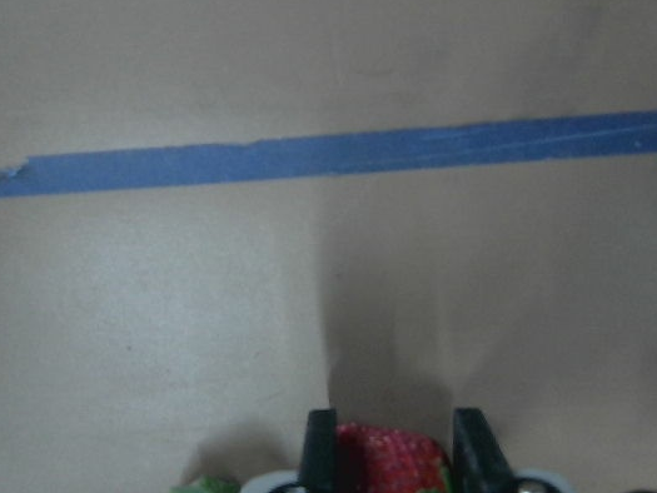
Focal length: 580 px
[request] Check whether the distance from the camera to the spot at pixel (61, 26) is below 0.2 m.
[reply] Yes
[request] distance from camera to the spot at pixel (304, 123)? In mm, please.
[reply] 142 mm
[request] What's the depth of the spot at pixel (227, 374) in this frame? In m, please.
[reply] 0.161 m
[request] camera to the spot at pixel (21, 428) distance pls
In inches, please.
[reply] 6.7 in
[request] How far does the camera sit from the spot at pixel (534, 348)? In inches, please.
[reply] 6.0 in
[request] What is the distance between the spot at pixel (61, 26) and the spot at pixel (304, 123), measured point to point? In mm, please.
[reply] 62 mm
